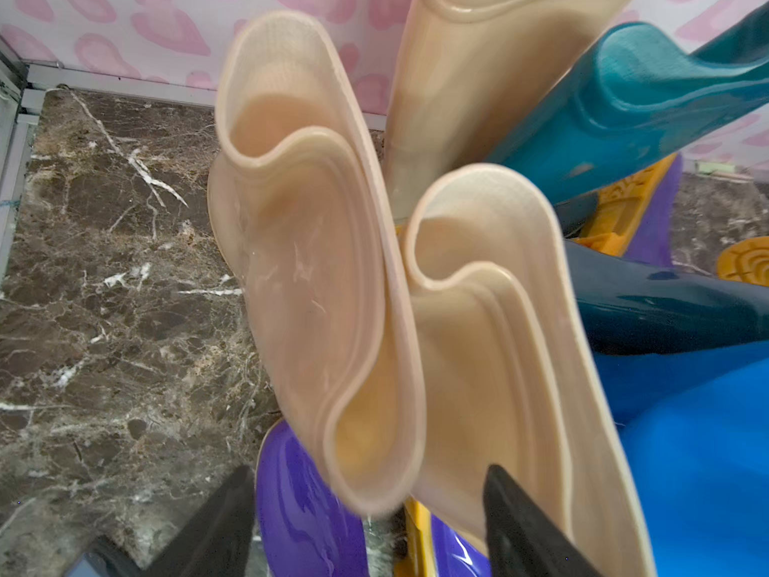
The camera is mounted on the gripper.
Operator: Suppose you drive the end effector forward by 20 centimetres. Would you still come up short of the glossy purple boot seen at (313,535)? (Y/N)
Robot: N
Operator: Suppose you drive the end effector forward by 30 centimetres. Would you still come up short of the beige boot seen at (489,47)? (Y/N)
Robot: N
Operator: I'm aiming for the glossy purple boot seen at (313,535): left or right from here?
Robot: left
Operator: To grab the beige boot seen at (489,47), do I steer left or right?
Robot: right
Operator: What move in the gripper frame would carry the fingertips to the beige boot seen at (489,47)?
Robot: right by 6.3 centimetres, up by 11.5 centimetres, forward by 14.3 centimetres
